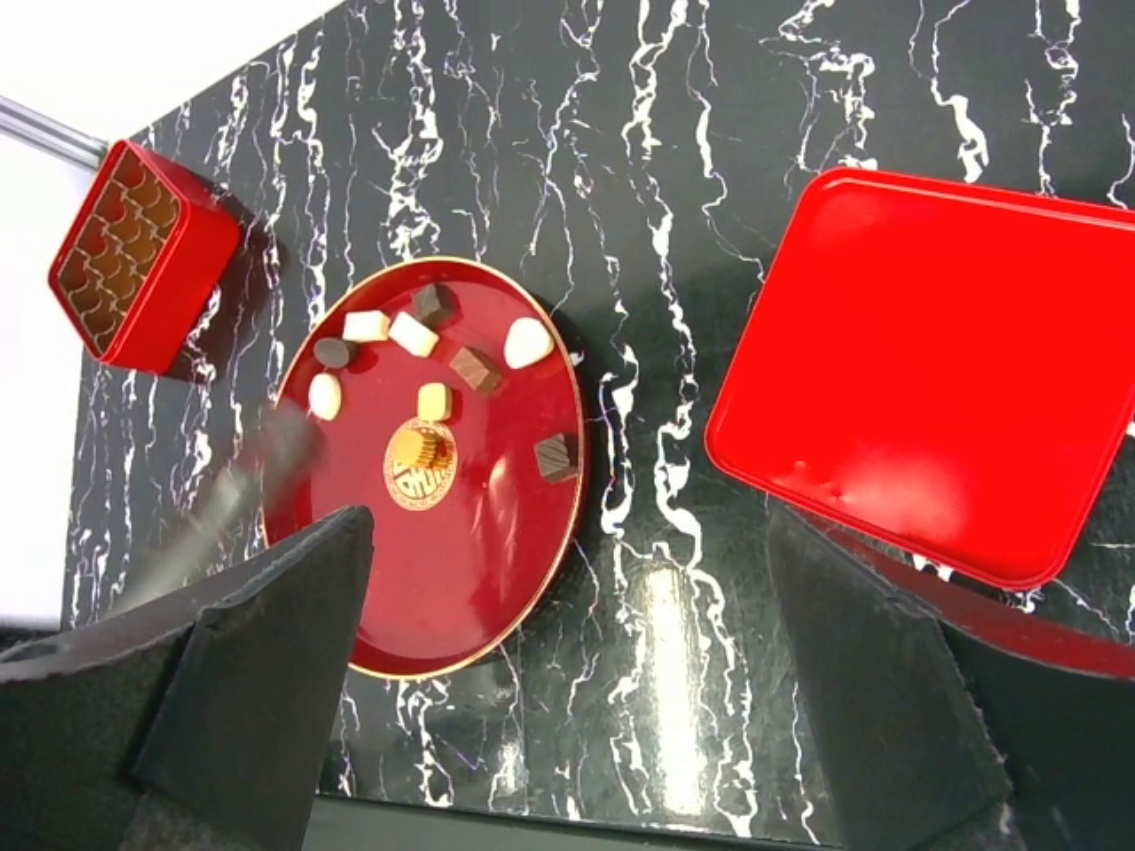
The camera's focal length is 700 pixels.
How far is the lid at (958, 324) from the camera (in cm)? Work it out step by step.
Actual size ≈ 18.9 cm
Edges: (871, 535), (1012, 194)
Size in the image = √((1012 - 871)² + (535 - 194)²) = 369 px
Depth = focal length · actual size / size in the image = 700 · 18.9 / 369 = 35.9 cm
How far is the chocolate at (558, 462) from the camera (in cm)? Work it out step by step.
Actual size ≈ 2.8 cm
Edges: (552, 437), (563, 480)
Size in the image = √((563 - 552)² + (480 - 437)²) = 44 px
Depth = focal length · actual size / size in the image = 700 · 2.8 / 44 = 44.5 cm
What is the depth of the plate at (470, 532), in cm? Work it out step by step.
Actual size ≈ 29.7 cm
Edges: (402, 677), (454, 260)
Size in the image = √((454 - 402)² + (677 - 260)²) = 420 px
Depth = focal length · actual size / size in the image = 700 · 29.7 / 420 = 49.5 cm
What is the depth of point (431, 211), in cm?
55.7
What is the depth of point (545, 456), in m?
0.447
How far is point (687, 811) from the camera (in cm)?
38.9
